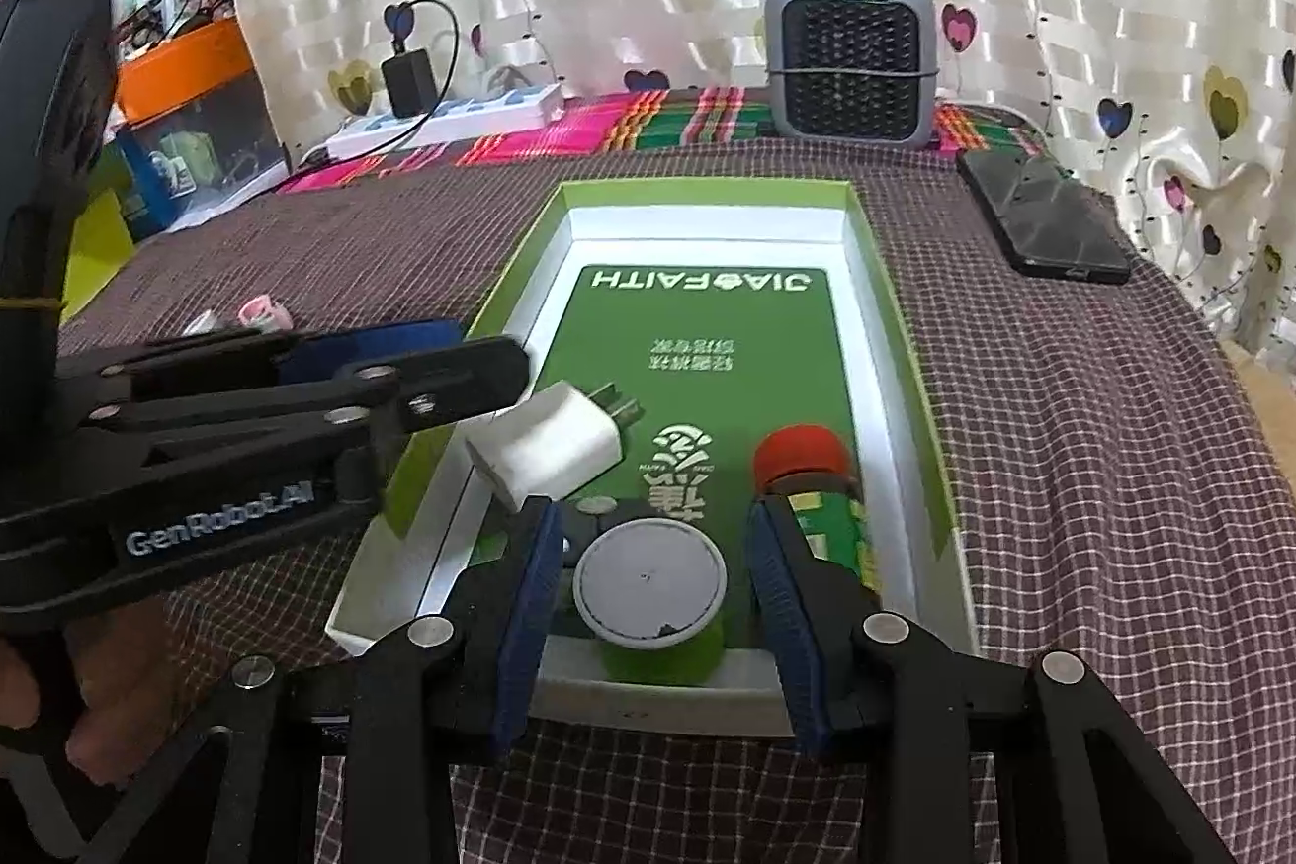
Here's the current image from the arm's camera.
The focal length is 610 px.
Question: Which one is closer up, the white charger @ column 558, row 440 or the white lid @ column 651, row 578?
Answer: It looks like the white lid is nearer.

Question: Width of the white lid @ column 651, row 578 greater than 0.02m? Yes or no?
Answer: yes

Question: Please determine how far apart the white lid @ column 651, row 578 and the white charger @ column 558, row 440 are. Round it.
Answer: About 7cm, straight-line.

